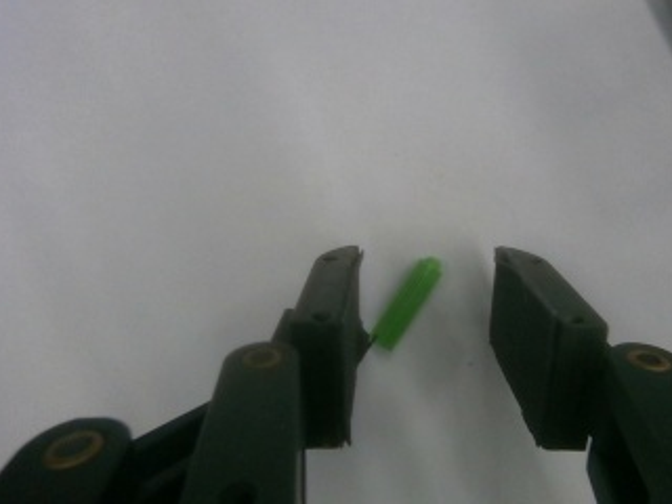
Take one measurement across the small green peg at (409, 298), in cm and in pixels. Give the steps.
Actual size ≈ 2.6 cm
Endpoints: (380, 345), (435, 258)
Size in the image = √((435 − 380)² + (345 − 258)²) = 103 px
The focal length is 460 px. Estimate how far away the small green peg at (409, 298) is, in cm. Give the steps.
Distance = focal length × actual size / size in the image = 460 × 2.6 / 103 = 11.6 cm
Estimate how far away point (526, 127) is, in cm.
11.7
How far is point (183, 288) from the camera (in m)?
0.119
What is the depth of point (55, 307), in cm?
12.0
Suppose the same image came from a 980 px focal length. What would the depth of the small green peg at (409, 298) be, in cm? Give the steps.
Distance = focal length × actual size / size in the image = 980 × 2.6 / 103 = 24.7 cm
